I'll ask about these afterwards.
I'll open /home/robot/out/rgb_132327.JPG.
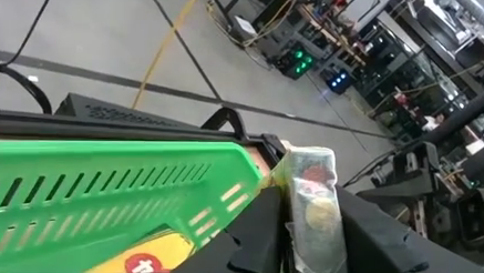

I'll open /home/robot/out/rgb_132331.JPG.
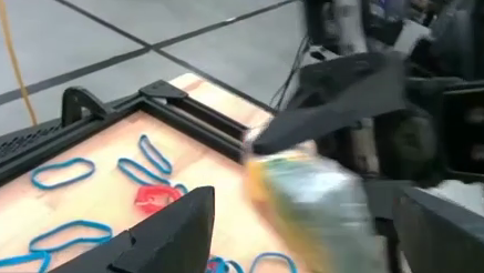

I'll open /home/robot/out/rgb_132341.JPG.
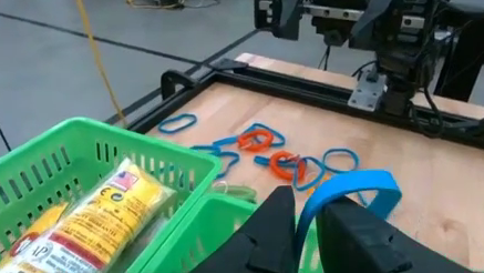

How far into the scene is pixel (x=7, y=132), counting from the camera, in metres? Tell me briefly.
The scene depth at pixel (x=7, y=132) is 2.10 m.
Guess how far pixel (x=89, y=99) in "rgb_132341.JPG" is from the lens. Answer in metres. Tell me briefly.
Pixel (x=89, y=99) in "rgb_132341.JPG" sits 2.43 m from the camera.
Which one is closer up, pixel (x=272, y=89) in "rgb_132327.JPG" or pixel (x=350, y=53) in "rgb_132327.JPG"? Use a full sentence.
Of the two, pixel (x=272, y=89) in "rgb_132327.JPG" and pixel (x=350, y=53) in "rgb_132327.JPG", the one nearest the camera is pixel (x=272, y=89) in "rgb_132327.JPG".
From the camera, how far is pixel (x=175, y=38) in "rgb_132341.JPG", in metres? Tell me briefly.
Pixel (x=175, y=38) in "rgb_132341.JPG" appears at a camera distance of 3.38 m.
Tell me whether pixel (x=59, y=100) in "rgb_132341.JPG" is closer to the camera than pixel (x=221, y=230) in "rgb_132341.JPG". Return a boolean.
False
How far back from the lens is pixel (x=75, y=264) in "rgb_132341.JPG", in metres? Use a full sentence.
From the look of it, pixel (x=75, y=264) in "rgb_132341.JPG" is 0.15 m from the camera.
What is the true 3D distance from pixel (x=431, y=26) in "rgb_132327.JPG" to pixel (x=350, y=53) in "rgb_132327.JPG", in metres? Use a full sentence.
Between pixel (x=431, y=26) in "rgb_132327.JPG" and pixel (x=350, y=53) in "rgb_132327.JPG", the distance is 1.19 m.
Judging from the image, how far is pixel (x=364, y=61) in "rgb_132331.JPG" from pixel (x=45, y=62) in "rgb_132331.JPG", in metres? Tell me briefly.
Pixel (x=364, y=61) in "rgb_132331.JPG" and pixel (x=45, y=62) in "rgb_132331.JPG" are 2.36 m apart.
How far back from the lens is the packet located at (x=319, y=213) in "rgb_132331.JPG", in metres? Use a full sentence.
The distance from the camera to the packet located at (x=319, y=213) in "rgb_132331.JPG" is 0.11 m.
